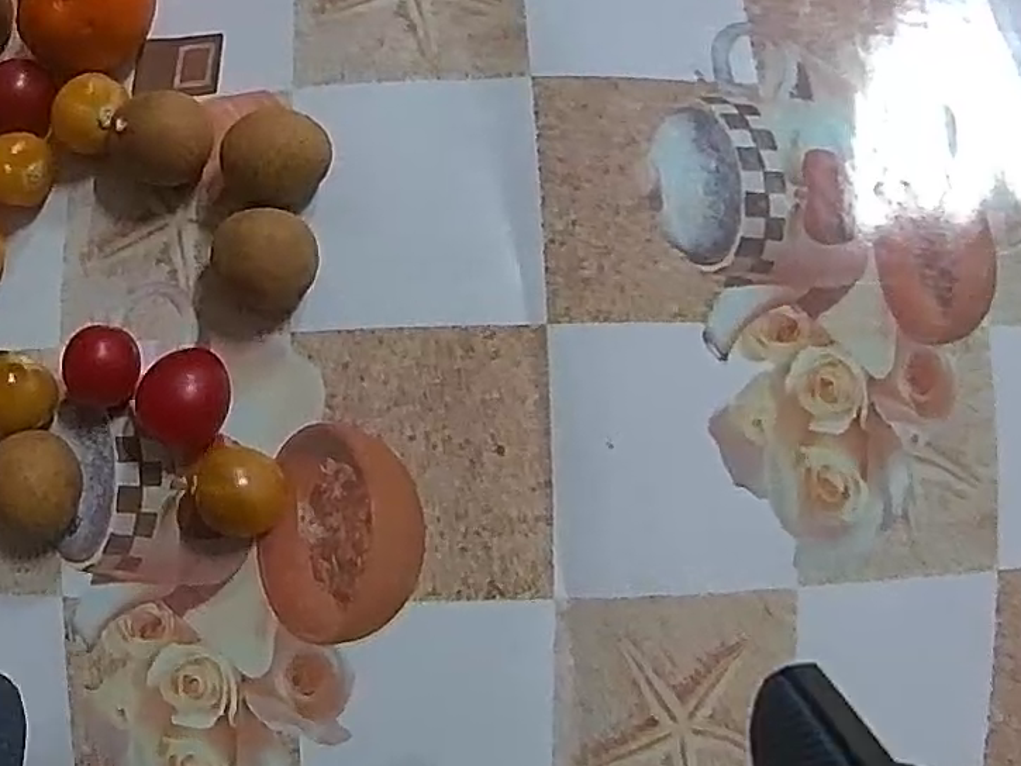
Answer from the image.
Toward the yellow tomato at (10, 164), the red tomato at (182, 399) must move in the image in this vertical direction: up.
In this photo, the way the yellow tomato at (10, 164) must go, left or right, to reach the red tomato at (182, 399) is right.
